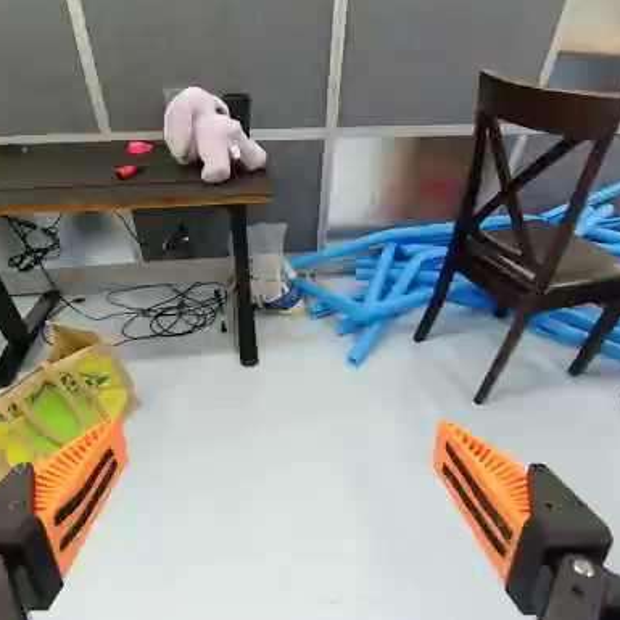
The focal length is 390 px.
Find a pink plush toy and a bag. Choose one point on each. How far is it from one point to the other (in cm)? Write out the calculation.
Pink plush toy: at (203, 132), depth ≈ 104.8 cm
Bag: at (81, 388), depth ≈ 108.9 cm
Offset in the image plane ≈ 78.8 cm
Depth offset = 108.9 - 104.8 = 4.1 cm
Total distance = √(offset in the image plane² + depth offset²) = √(78.8² + 4.1²) = 78.9 cm
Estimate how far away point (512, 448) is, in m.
1.172
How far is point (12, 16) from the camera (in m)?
1.172
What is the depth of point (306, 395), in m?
1.332
